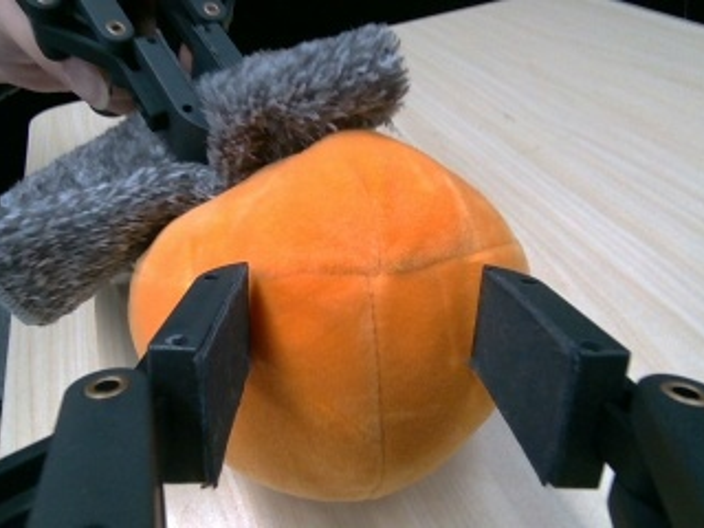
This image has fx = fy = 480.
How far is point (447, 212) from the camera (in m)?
0.104
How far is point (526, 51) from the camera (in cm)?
43.5
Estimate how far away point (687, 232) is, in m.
0.250
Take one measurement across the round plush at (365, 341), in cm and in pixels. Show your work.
Real size ≈ 8.7 cm
Edges: (242, 185), (453, 452)
Apparent size = √((453 − 242)² + (452 − 185)²) = 340 px
